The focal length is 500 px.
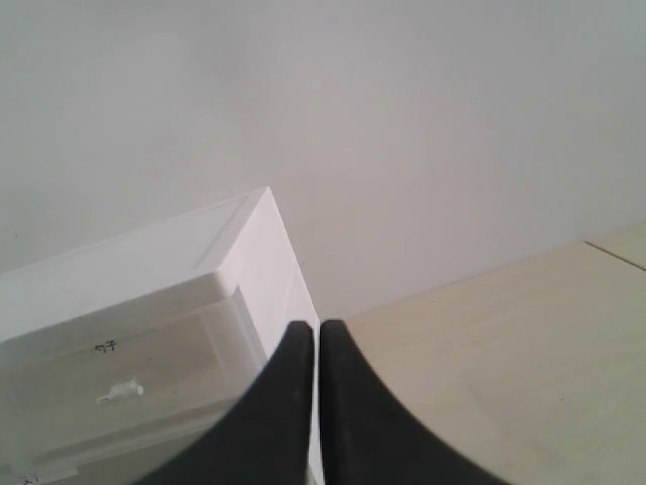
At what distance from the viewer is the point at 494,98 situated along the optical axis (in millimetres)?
625

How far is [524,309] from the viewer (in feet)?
1.949

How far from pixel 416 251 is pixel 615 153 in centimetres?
29.0

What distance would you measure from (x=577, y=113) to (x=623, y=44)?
3.71 inches

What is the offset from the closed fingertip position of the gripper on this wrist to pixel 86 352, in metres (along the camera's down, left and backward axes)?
(0.045, 0.138, -0.176)

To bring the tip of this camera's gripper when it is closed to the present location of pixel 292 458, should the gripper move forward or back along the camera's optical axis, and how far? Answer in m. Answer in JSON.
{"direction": "back", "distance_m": 0.056}

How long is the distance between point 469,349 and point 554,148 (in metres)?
0.293

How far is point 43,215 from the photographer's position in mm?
621

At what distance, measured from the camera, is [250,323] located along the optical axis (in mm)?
305

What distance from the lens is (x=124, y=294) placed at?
296 mm

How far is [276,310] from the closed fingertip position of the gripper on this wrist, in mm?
259

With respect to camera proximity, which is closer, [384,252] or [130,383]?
[130,383]

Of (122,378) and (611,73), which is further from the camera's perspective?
(611,73)

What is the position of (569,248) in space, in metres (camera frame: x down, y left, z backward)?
(0.038, -0.351, -0.710)

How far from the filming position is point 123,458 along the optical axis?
0.324 m

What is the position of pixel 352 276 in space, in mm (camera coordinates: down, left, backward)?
(76, -43, -690)

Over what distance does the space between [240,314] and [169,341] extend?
0.045 metres

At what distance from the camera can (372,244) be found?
0.676 metres

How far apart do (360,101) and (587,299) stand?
1.144ft

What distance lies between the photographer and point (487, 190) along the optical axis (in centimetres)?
66.5

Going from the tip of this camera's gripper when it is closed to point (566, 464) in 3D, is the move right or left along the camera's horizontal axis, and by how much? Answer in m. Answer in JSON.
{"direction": "right", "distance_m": 0.180}

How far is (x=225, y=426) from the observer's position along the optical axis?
7.3 cm

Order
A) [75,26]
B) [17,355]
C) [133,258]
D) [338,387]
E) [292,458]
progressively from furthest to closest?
[75,26], [133,258], [17,355], [338,387], [292,458]

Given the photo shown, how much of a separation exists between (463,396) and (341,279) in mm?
251

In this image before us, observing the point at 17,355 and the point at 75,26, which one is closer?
the point at 17,355

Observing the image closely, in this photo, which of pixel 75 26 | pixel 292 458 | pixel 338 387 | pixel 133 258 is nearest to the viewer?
pixel 292 458

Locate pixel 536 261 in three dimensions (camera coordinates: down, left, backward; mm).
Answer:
(56, -303, -706)
